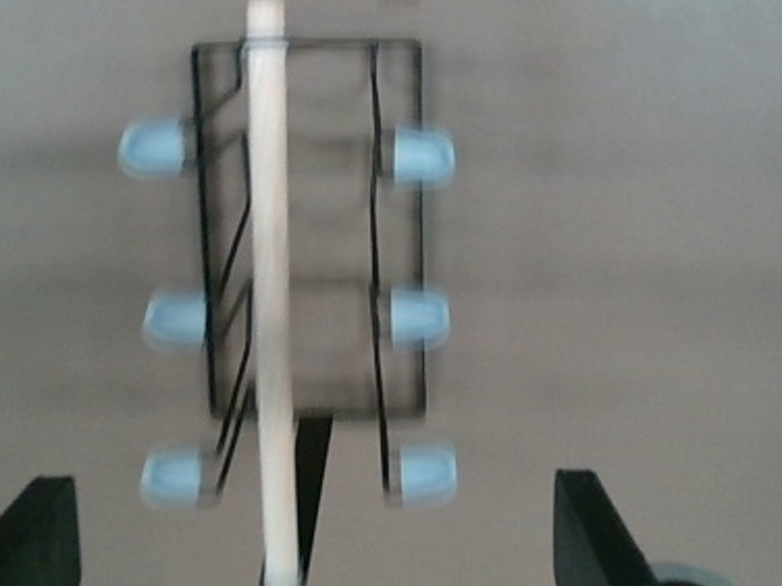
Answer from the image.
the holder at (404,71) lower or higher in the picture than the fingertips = higher
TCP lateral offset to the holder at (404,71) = right: 2.9 cm
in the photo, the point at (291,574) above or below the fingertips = below
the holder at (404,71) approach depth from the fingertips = 31.0 cm
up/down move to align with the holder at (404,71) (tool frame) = up: 10.0 cm
